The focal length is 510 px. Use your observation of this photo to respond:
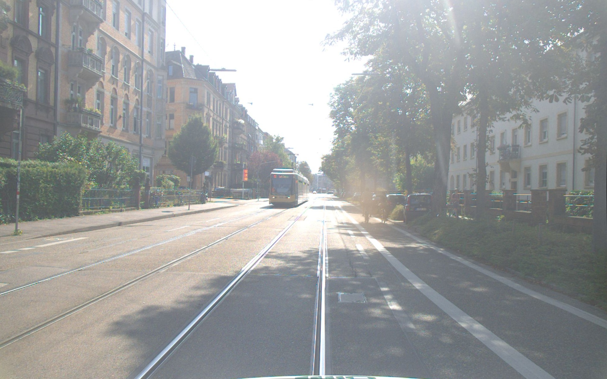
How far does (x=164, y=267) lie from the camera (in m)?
9.89

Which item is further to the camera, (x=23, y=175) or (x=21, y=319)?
(x=23, y=175)

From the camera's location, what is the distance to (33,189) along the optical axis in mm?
19211

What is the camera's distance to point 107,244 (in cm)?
1375

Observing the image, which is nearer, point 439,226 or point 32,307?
point 32,307

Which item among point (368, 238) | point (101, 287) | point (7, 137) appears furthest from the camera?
point (7, 137)

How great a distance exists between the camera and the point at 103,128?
39177mm

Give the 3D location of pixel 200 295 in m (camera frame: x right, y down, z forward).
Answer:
(-1.58, 1.53, 7.48)

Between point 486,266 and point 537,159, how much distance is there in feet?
91.2

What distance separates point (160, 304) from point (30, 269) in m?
3.94

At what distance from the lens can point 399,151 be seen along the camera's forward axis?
111ft

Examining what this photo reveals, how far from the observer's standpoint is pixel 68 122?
33530 millimetres

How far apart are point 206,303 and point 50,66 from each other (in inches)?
1187

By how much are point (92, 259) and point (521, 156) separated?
116 ft

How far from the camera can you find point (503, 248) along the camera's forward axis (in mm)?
11727

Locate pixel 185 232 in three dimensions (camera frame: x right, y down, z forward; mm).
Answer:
(-4361, 1549, 18091)

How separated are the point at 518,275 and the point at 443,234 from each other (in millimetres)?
6594

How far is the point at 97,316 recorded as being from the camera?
6.16m

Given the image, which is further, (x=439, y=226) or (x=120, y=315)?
(x=439, y=226)

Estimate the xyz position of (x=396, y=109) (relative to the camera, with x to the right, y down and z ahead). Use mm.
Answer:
(4924, -4129, 28677)

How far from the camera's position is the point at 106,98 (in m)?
39.6

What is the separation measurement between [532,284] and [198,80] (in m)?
66.0

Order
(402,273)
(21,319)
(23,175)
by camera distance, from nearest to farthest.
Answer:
(21,319)
(402,273)
(23,175)
